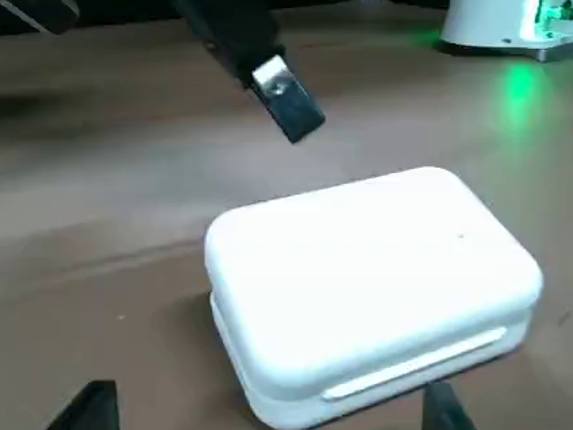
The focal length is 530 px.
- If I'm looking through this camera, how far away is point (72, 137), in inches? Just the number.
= 18.1
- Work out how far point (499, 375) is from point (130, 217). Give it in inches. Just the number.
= 8.7
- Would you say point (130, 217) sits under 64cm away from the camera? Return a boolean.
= true
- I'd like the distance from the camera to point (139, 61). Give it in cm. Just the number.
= 74.4
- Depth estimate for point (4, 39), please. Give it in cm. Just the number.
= 102.3
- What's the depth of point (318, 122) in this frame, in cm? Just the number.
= 24.9
